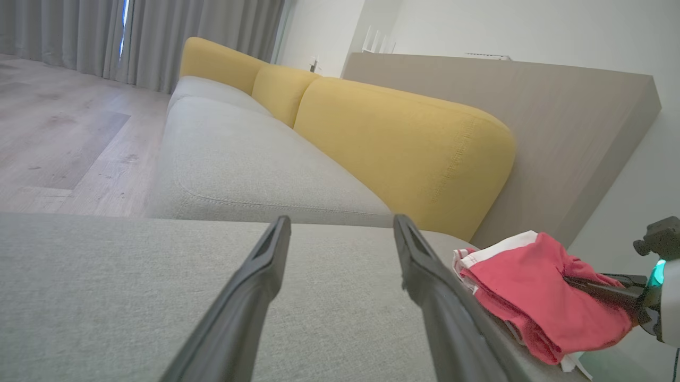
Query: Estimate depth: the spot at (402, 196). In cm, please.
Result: It's 77.7 cm away.
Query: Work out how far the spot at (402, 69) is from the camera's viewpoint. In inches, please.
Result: Depth: 50.8 in.
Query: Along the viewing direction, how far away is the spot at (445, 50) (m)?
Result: Maybe 1.378 m.
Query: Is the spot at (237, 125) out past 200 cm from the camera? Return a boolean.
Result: False
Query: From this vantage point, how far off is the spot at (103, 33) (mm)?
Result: The spot at (103, 33) sits about 2420 mm away.
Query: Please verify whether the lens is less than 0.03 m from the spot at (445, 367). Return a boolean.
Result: False
